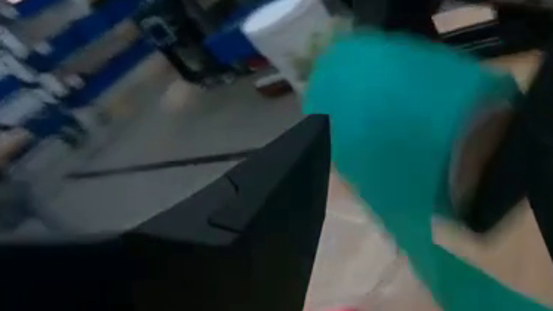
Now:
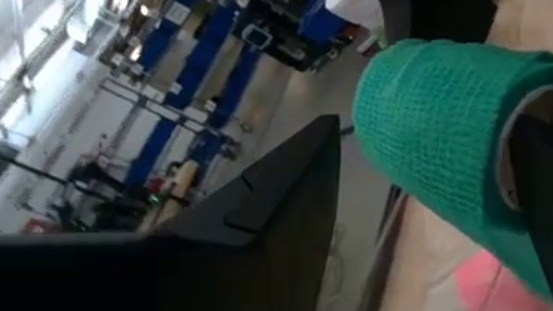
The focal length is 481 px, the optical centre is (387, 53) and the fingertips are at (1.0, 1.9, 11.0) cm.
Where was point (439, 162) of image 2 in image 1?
[397, 153]
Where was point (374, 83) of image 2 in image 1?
[341, 61]
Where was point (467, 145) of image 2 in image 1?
[431, 137]
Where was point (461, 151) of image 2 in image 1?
[423, 142]
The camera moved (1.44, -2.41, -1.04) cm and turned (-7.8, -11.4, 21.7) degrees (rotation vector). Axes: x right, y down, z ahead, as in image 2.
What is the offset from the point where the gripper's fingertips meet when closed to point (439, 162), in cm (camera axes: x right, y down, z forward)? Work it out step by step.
Same point in image 1: (397, 153)
Lens distortion: small
Corrected for the turn = (397, 153) rotated by (7.8, 11.4, -21.7) degrees = (516, 60)
Shift in y = 60 − 162 = -102 px
Pixels from centre = 60 − 53 = 7 px
Depth = (focal length × move down − pixels from centre × move ahead) ÷ shift = (481 × (-2.41) − 7 × (-1.04)) ÷ (-102) = (-1159.21 − (-7.28)) ÷ (-102) = -1151.93 ÷ (-102) = 11.3 cm
Right of the camera = (x − centre x) × depth ÷ focal length = (439 − 387) × 11.3 ÷ 481 = 1.2 cm
Down from the camera = (y − centre y) × depth ÷ focal length = (162 − 53) × 11.3 ÷ 481 = 2.6 cm
From the fingertips = (right, down, depth) − fingertips = (1.2, 2.6, 11.3) − (1.0, 1.9, 11.0) = (0.2, 0.7, 0.3) cm
Between the fingers? yes
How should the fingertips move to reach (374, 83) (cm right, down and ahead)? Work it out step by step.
Same point in image 1: (341, 61)
Lens distortion: small
Corrected for the turn = (341, 61) rotated by (7.8, 11.4, -21.7) degrees = (429, -5)
Shift in y = -5 − 83 = -88 px
Pixels from centre = -5 − 53 = -58 px
Depth = (focal length × move down − pixels from centre × move ahead) ÷ shift = (481 × (-2.41) − (-58) × (-1.04)) ÷ (-88) = (-1159.21 − 60.32) ÷ (-88) = -1219.53 ÷ (-88) = 13.9 cm
Right of the camera = (x − centre x) × depth ÷ focal length = (374 − 387) × 13.9 ÷ 481 = -0.4 cm
Down from the camera = (y − centre y) × depth ÷ focal length = (83 − 53) × 13.9 ÷ 481 = 0.9 cm
From the fingertips = (right, down, depth) − fingertips = (-0.4, 0.9, 13.9) − (1.0, 1.9, 11.0) = (-1.4, -1.0, 2.9) cm
Between the fingers? no
